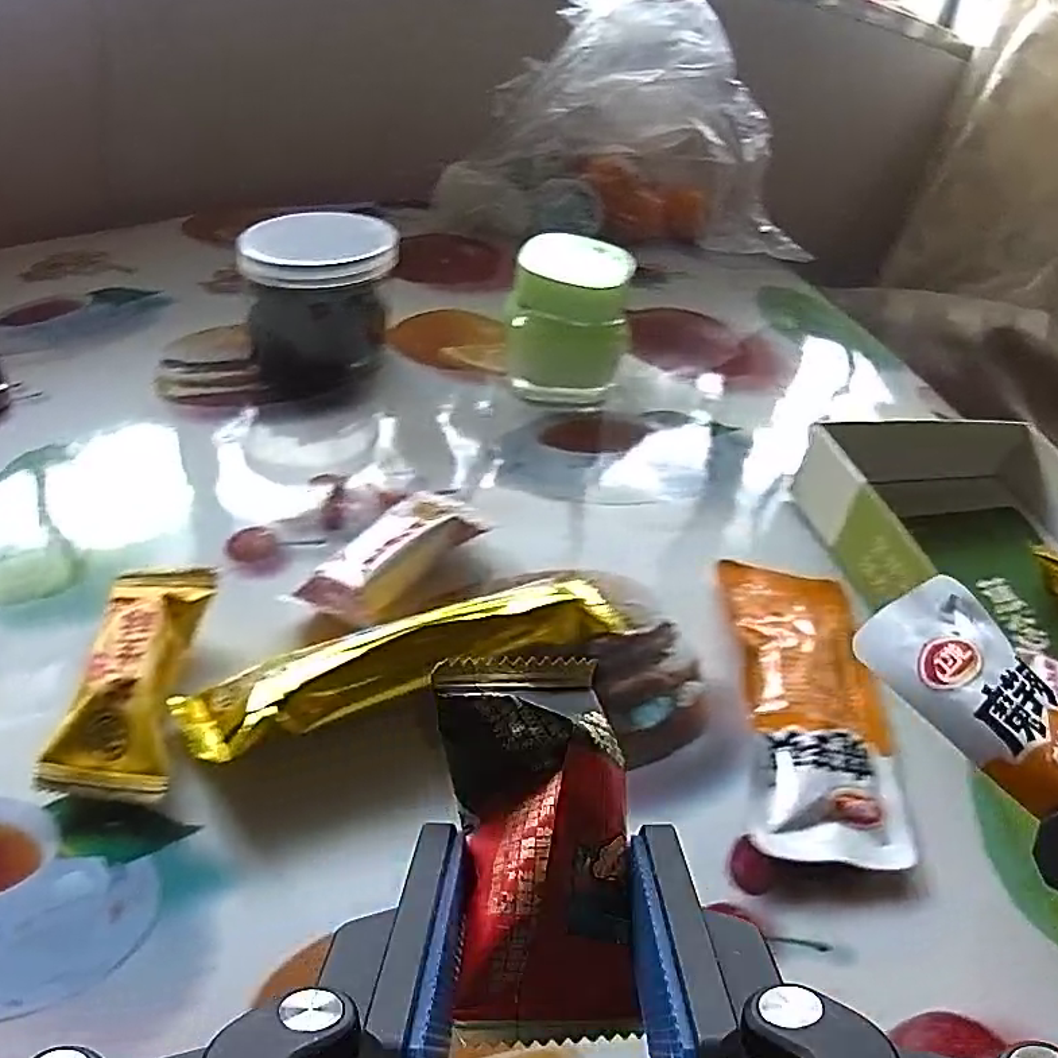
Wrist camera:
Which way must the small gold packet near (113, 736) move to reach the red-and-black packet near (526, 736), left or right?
Right
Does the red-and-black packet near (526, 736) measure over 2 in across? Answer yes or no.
No
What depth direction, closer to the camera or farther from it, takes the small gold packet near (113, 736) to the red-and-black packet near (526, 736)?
Closer
